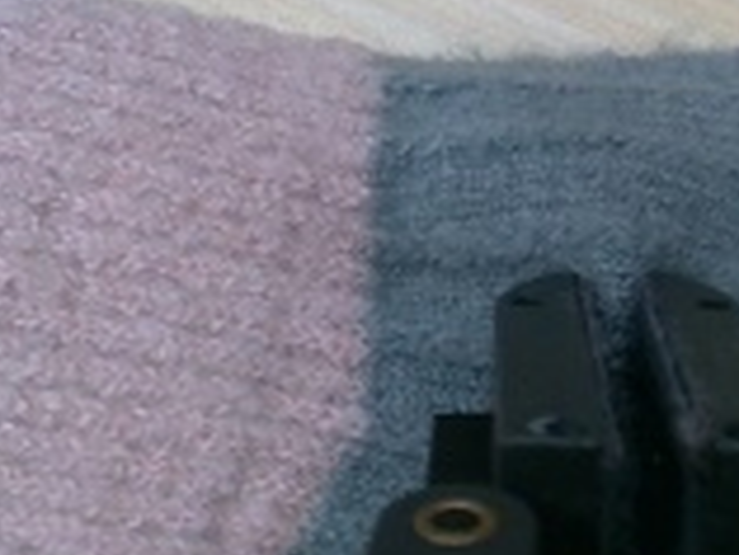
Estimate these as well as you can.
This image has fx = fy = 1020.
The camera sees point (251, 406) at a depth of 9.5 centimeters.
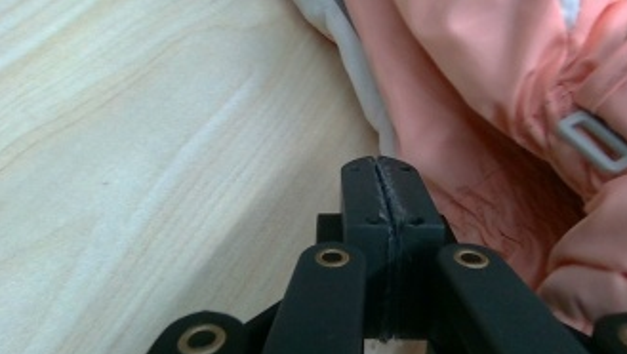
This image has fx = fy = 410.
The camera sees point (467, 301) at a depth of 6.1 centimeters.
